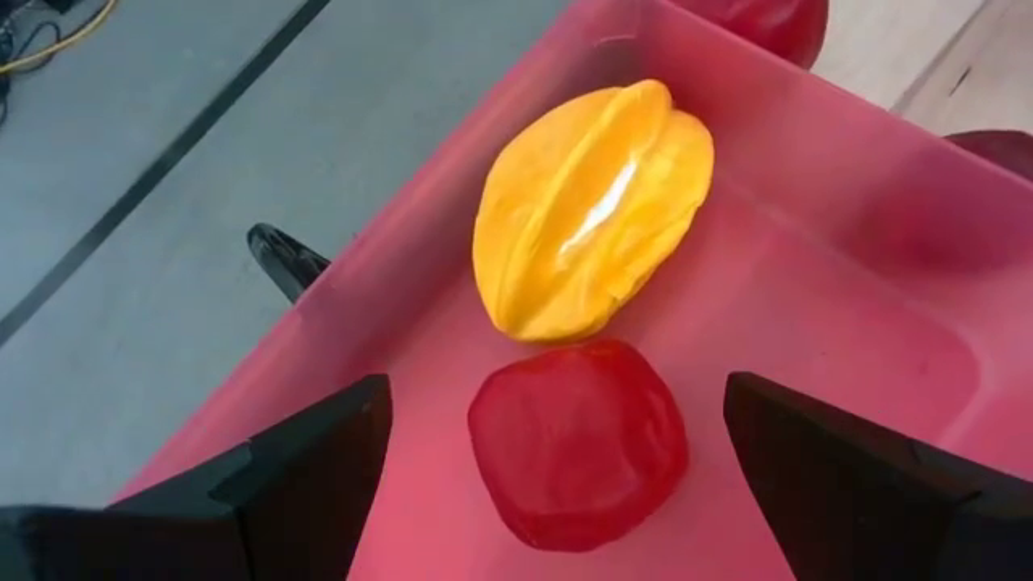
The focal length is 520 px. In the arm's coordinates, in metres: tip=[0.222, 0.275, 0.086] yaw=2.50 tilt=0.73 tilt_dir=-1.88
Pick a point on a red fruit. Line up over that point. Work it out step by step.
Red fruit: pixel (578, 439)
Going straight down, the gripper lands at: (594, 406)
Error right in the image ≈ -0.004 m
Error up in the image ≈ -0.008 m
Image right, in the arm's axes = (cos(yaw), sin(yaw)) = (cos(2.50), sin(2.50)) = (-0.801, 0.598)
Image up, in the arm's axes = (-sin(yaw), cos(yaw)) = (-0.598, -0.801)
Move = error right · image right + error up · image up = -0.004 · (-0.801, 0.598) + (-0.008) · (-0.598, -0.801) = (0.008, 0.004) m
Target = tip + move = (0.222, 0.275) + (0.008, 0.004) = (0.230, 0.279) m
Length of the move = √(0.008² + 0.004²) = 0.009 m
Lined up to begin with (within 0.02 m)? 0.009 < 0.02, so yes
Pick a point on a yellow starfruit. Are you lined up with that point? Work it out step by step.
Yellow starfruit: pixel (593, 205)
Going straight down, the gripper lands at: (594, 406)
Error right in the image ≈ 0.002 m
Error up in the image ≈ 0.063 m
Image right, in the arm's axes = (cos(yaw), sin(yaw)) = (cos(2.50), sin(2.50)) = (-0.801, 0.598)
Image up, in the arm's axes = (-sin(yaw), cos(yaw)) = (-0.598, -0.801)
Move = error right · image right + error up · image up = 0.002 · (-0.801, 0.598) + 0.063 · (-0.598, -0.801) = (-0.039, -0.049) m
Target = tip + move = (0.222, 0.275) + (-0.039, -0.049) = (0.183, 0.226) m
Length of the move = √((-0.039)² + (-0.049)²) = 0.063 m
Lined up (within 0.02 m)? 0.063 ≥ 0.02, so no
